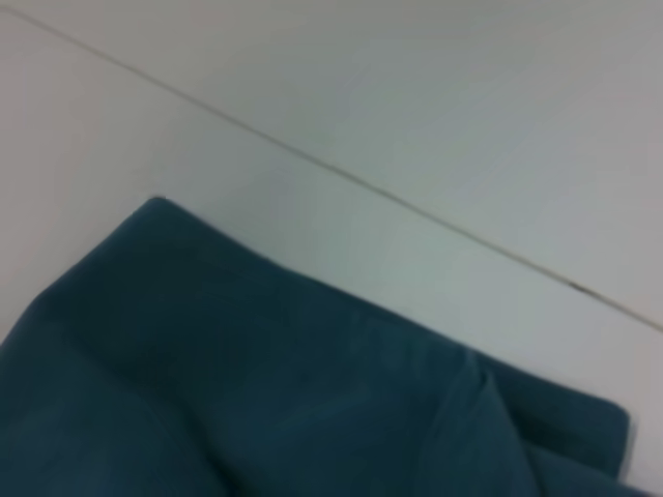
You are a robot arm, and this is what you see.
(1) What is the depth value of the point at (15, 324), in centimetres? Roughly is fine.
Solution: about 28 cm
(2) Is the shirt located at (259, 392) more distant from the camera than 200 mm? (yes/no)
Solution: yes
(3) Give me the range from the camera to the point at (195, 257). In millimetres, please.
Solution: about 305 mm
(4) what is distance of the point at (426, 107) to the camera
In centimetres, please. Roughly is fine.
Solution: about 40 cm
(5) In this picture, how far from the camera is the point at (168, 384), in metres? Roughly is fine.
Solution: about 0.26 m
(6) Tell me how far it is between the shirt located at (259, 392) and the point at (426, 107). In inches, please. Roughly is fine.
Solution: about 9 in
